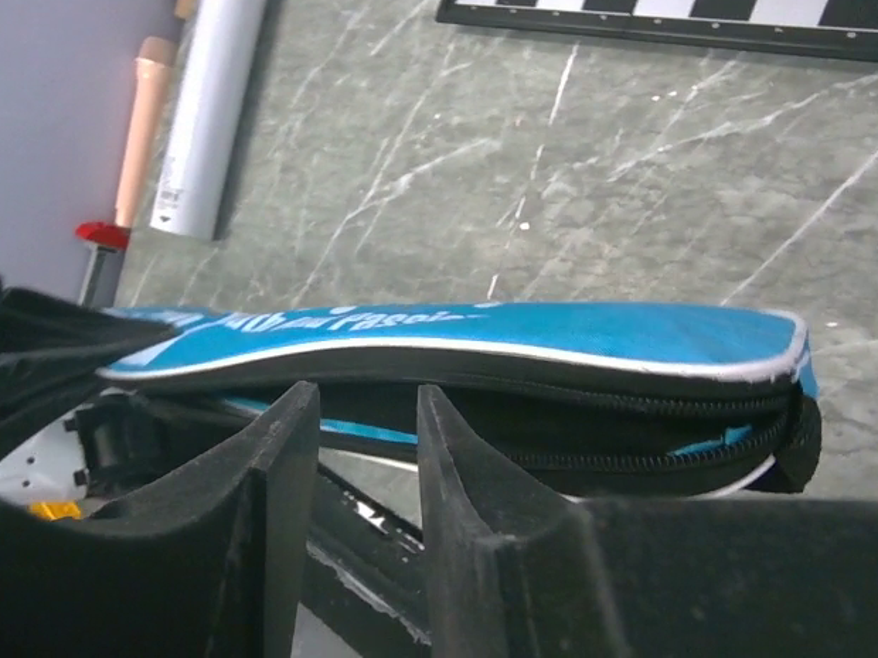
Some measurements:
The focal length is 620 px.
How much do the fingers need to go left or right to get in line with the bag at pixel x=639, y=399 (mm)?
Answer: right: 77 mm
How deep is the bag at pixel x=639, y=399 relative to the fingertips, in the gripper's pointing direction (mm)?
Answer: 13 mm
